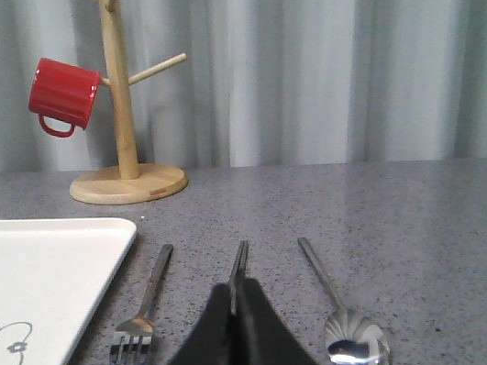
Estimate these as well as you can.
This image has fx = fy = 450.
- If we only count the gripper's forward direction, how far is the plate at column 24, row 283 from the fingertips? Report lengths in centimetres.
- I'd say 21 cm.
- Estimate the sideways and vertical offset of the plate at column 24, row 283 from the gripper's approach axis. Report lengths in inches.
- Aligning the claw with the plate at column 24, row 283 in the gripper's frame takes 7 in left and 5 in down.
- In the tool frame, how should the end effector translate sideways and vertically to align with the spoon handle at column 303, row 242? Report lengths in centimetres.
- It's 6 cm right and 12 cm down in the gripper's frame.
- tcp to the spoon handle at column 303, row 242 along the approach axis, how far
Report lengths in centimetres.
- It's 27 cm.
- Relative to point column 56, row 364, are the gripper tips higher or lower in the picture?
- In the picture, the gripper tips appear higher than point column 56, row 364.
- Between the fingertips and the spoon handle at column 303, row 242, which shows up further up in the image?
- In the image, the spoon handle at column 303, row 242 appears further up.
